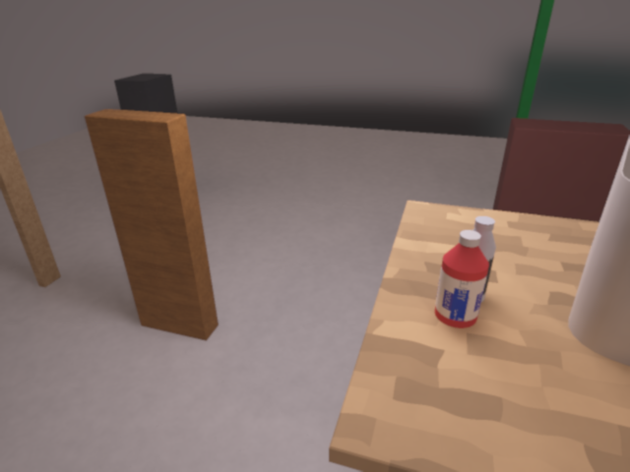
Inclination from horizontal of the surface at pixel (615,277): 90 degrees
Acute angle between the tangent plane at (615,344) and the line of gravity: 0 degrees
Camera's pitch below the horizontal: 29 degrees
